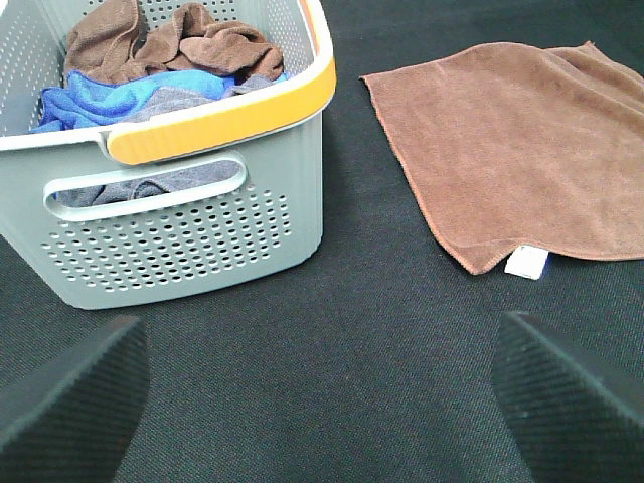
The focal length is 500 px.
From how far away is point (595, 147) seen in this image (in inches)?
20.11

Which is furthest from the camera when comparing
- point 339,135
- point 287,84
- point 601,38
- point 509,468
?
point 601,38

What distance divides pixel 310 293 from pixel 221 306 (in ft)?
0.24

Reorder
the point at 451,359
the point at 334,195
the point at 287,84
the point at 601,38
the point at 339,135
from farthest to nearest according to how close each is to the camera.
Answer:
the point at 601,38 > the point at 339,135 > the point at 334,195 > the point at 451,359 > the point at 287,84

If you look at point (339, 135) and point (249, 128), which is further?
point (339, 135)

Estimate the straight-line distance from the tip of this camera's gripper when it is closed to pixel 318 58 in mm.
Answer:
222

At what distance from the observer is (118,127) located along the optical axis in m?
0.27

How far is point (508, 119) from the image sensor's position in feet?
1.80

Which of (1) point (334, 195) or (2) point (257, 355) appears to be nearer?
(2) point (257, 355)

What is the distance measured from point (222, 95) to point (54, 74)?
7.31 inches

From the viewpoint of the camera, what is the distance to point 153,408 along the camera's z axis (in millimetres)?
358

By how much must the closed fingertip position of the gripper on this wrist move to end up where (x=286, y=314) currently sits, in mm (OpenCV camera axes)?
(-27, 45, 281)

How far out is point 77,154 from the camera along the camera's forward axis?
0.28 metres

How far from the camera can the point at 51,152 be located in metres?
0.27

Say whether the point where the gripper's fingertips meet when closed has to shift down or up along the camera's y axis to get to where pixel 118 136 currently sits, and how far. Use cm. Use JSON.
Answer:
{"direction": "up", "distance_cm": 7.6}

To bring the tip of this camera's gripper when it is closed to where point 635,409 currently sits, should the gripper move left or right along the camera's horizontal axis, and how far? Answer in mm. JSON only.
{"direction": "right", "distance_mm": 49}

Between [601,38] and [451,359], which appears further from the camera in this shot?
[601,38]

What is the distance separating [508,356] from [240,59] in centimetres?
48.3

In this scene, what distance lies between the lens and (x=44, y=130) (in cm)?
45.7

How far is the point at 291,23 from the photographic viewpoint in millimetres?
469

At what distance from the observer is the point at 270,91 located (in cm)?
27.7

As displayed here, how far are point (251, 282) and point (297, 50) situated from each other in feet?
0.70

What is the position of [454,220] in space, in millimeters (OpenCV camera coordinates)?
(123, 1, 456)

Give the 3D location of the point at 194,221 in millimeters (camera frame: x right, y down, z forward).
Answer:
(-87, 2, 346)

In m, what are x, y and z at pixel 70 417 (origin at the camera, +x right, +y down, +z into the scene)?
(-0.043, 0.034, 0.086)

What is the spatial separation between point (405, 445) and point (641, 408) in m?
0.28

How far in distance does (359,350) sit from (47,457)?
315 millimetres
